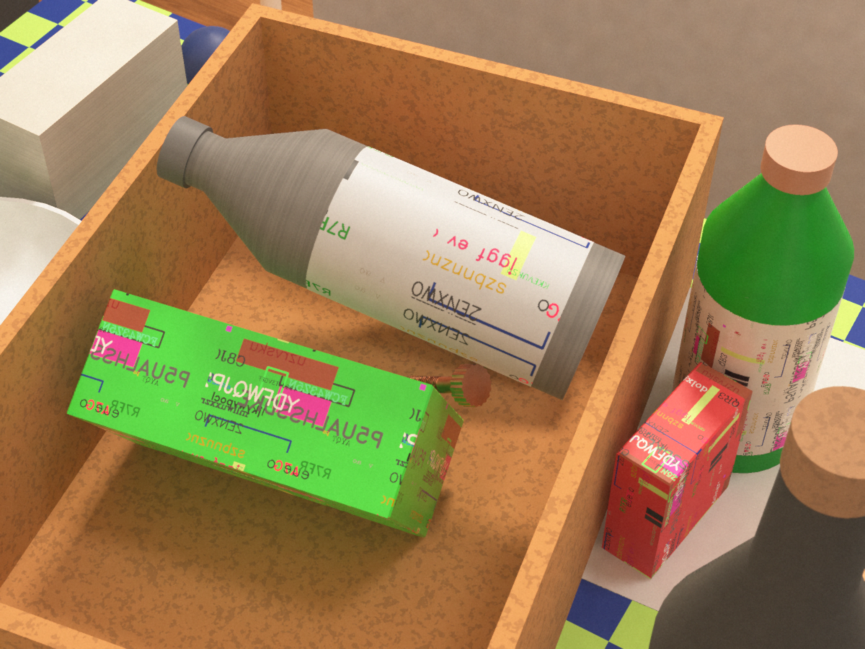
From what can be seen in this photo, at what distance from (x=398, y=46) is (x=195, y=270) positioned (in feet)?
0.535

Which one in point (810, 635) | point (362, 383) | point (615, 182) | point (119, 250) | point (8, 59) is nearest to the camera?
point (810, 635)

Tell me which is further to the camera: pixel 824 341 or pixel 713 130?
pixel 713 130

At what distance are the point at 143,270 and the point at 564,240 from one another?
0.746ft

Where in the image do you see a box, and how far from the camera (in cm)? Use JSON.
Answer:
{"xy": [269, 412], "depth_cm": 65.1}

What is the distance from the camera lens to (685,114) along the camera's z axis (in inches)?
29.21

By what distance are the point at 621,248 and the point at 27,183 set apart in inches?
13.23

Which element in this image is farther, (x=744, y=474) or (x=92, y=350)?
(x=744, y=474)

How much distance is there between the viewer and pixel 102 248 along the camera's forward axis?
69.6cm

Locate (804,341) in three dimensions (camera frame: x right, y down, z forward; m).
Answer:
(0.168, 0.008, 0.671)

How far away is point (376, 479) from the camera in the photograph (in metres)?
0.635

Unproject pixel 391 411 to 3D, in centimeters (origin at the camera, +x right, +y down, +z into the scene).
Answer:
(-1.8, 3.8, 64.1)

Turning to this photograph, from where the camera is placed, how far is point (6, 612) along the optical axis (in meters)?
0.550

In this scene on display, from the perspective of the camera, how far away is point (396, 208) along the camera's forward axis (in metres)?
0.632

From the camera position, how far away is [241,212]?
649 mm

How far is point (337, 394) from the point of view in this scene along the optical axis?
2.123 ft

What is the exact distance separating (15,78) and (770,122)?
0.604 m

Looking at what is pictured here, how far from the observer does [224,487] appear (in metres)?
0.732
